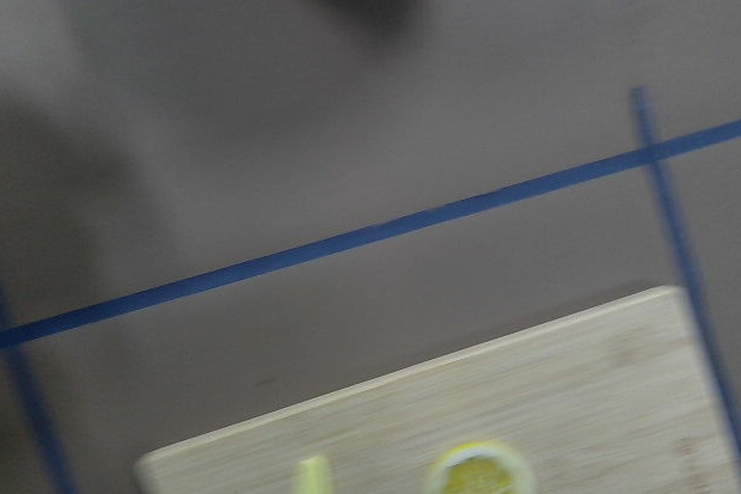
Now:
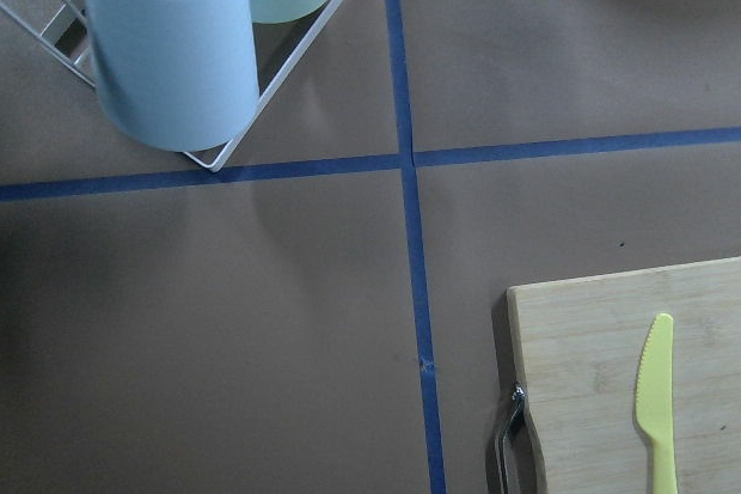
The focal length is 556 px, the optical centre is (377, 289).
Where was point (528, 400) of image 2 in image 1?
out of view
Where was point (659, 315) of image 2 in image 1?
[308, 460]
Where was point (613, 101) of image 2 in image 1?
[221, 224]
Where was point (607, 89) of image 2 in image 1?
[211, 212]
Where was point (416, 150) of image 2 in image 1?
[12, 325]
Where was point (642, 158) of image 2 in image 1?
[268, 282]
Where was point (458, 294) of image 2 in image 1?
[97, 471]
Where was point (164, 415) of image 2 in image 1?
out of view
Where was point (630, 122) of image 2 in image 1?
[246, 244]
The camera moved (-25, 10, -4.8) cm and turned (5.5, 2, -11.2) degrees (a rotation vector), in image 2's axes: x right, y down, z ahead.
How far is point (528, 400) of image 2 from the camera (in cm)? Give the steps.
In image 1: out of view, so can't triangulate
Depth ≈ 34.9 cm
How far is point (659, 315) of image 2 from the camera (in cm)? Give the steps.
In image 1: (308, 460)
Lens distortion: small
Without the rotation = (308, 460) rotated by (-5.5, -2, 11.2) degrees = (247, 502)
Parallax in x = 247 − 659 = -412 px
Pixels from centre = 247 − 377 = -130 px
Depth = (focal length × move right − pixels from centre × move ahead) ÷ parallax = (556 × (-25) − (-130) × (-4.8)) ÷ (-412) = (-13900 − 624) ÷ (-412) = -14524 ÷ (-412) = 35.3 cm
